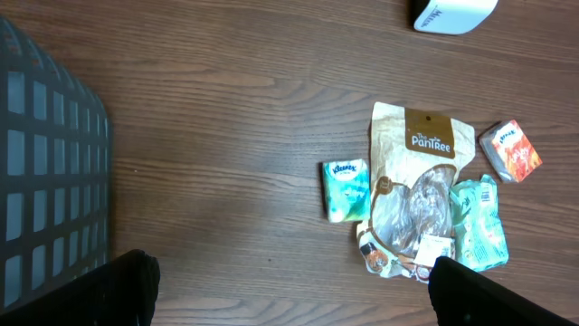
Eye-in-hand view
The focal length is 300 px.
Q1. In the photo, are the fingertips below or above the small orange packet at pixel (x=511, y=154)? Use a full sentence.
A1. In the photo, the fingertips are below the small orange packet at pixel (x=511, y=154).

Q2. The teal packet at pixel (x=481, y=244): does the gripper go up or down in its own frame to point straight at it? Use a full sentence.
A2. In the gripper frame, pointing straight at the teal packet at pixel (x=481, y=244) requires the gripper to move down.

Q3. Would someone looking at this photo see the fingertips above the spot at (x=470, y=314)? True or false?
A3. True.

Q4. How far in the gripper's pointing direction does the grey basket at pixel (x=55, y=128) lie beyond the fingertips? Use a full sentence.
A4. The approach-axis offset between the TCP and the grey basket at pixel (x=55, y=128) is 12.2 centimetres.

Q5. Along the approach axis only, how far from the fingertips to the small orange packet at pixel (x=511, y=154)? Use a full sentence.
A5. Along where the gripper points, the separation between its tips and the small orange packet at pixel (x=511, y=154) is 29.7 centimetres.

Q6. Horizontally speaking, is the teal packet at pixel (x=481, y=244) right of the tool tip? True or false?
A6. true

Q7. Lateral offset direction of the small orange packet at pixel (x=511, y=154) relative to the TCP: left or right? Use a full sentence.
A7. The small orange packet at pixel (x=511, y=154) is positioned to the gripper's right.

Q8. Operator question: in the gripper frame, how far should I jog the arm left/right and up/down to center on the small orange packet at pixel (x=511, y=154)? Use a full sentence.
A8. The sideways and vertical offset from the gripper's axis to the small orange packet at pixel (x=511, y=154) is 30.4 centimetres right and 9.3 centimetres down.

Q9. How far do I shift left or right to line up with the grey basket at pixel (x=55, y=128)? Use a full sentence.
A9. Laterally, the grey basket at pixel (x=55, y=128) lies away from the gripper tips by 16.4 centimetres left.

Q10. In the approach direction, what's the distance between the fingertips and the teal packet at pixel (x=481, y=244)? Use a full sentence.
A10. The forward distance from the fingertips along the gripper's pointing direction to the teal packet at pixel (x=481, y=244) is 23.3 centimetres.

